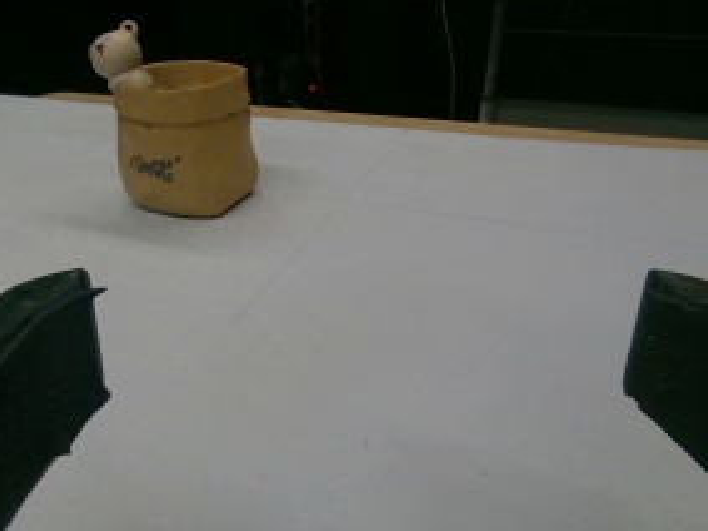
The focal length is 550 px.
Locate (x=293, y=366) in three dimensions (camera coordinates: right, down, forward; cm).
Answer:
(-2.3, 3.9, 20.7)

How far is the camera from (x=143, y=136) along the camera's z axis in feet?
0.960

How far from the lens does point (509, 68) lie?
1.584 m

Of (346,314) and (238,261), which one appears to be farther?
(238,261)

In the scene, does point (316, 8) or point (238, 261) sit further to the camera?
point (316, 8)

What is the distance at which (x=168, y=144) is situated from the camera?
0.955 feet

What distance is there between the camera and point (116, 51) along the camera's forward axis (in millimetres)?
282

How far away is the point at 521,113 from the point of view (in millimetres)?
1613

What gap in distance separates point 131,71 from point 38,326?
260 millimetres

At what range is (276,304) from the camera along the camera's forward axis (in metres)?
0.242

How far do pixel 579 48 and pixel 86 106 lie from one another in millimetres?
1382

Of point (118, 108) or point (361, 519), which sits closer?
point (361, 519)

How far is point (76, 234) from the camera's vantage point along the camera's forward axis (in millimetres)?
303

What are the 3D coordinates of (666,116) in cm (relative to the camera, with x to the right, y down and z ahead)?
(81.9, -39.1, 148.6)

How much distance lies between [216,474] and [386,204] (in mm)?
204

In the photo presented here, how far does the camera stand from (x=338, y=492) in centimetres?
16.0

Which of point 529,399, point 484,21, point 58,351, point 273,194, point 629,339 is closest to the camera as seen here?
point 58,351

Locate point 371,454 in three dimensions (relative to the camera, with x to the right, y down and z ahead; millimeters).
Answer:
(5, 60, 172)

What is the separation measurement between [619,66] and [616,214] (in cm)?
141.5

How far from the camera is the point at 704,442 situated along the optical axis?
0.260ft

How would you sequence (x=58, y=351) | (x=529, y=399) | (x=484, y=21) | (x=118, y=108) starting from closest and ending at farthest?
(x=58, y=351)
(x=529, y=399)
(x=118, y=108)
(x=484, y=21)

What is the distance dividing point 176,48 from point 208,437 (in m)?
1.507

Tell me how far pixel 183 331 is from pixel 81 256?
0.321ft
